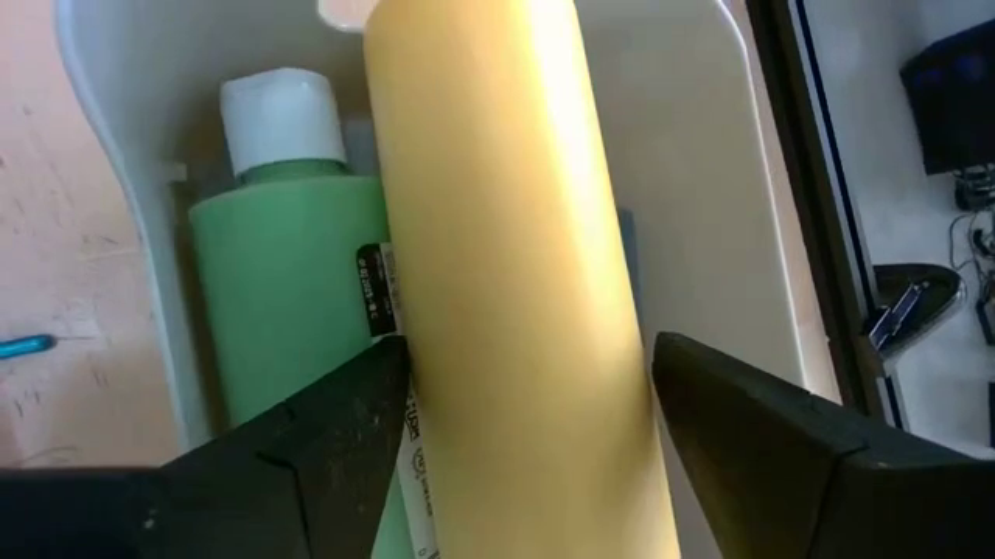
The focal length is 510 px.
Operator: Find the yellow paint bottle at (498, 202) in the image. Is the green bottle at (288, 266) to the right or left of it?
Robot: left
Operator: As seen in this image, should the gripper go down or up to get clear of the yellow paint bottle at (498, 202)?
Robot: down
